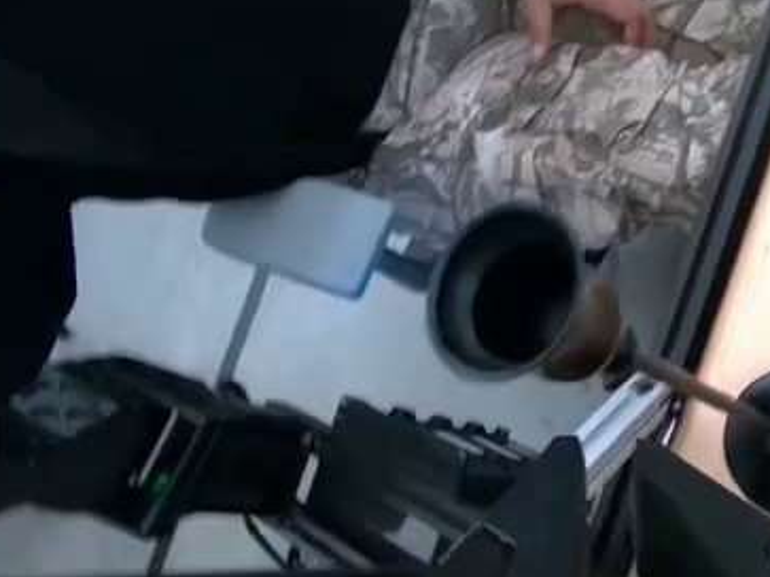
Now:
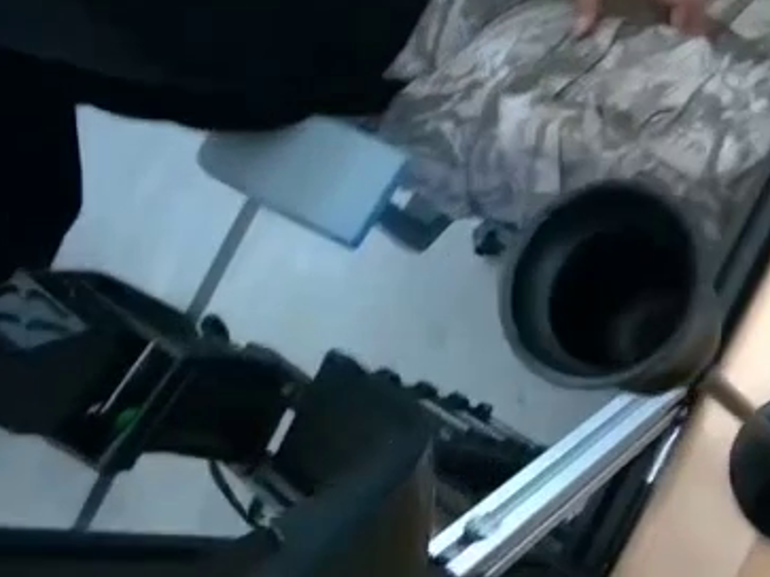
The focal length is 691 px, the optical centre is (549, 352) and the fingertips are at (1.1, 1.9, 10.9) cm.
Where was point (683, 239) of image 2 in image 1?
[569, 245]
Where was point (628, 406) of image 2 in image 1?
[620, 406]
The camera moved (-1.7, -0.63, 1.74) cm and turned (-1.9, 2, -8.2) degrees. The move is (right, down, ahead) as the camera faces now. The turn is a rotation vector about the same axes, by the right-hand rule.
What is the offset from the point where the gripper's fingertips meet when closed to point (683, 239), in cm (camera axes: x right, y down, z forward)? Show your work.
Same point in image 1: (569, 245)
Lens distortion: small
Corrected for the turn = (569, 245) rotated by (1.9, -2, 8.2) degrees = (562, 224)
Parallax in x = 562 − 683 = -121 px
Pixels from centre = 562 − 549 = 13 px
Depth = (focal length × move right − pixels from centre × move ahead) ÷ parallax = (691 × (-1.7) − 13 × 1.74) ÷ (-121) = (-1174.7 − 22.62) ÷ (-121) = -1197.32 ÷ (-121) = 9.9 cm
Right of the camera = (x − centre x) × depth ÷ focal length = (683 − 549) × 9.9 ÷ 691 = 1.9 cm
Down from the camera = (y − centre y) × depth ÷ focal length = (239 − 352) × 9.9 ÷ 691 = -1.6 cm
From the fingertips = (right, down, depth) − fingertips = (1.9, -1.6, 9.9) − (1.1, 1.9, 10.9) = (0.8, -3.5, -1.0) cm
Is that point where the fingertips would close? no
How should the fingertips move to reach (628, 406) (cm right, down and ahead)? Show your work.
Same point in image 1: (620, 406)
Lens distortion: small
Corrected for the turn = (620, 406) rotated by (1.9, -2, 8.2) degrees = (589, 391)
Parallax in x = 589 − 628 = -39 px
Pixels from centre = 589 − 549 = 40 px
Depth = (focal length × move right − pixels from centre × move ahead) ÷ parallax = (691 × (-1.7) − 40 × 1.74) ÷ (-39) = (-1174.7 − 69.6) ÷ (-39) = -1244.3 ÷ (-39) = 31.9 cm
Right of the camera = (x − centre x) × depth ÷ focal length = (628 − 549) × 31.9 ÷ 691 = 3.6 cm
Down from the camera = (y − centre y) × depth ÷ focal length = (406 − 352) × 31.9 ÷ 691 = 2.5 cm
From the fingertips = (right, down, depth) − fingertips = (3.6, 2.5, 31.9) − (1.1, 1.9, 10.9) = (2.5, 0.6, 21.0) cm
Is that point where the fingertips would close? no
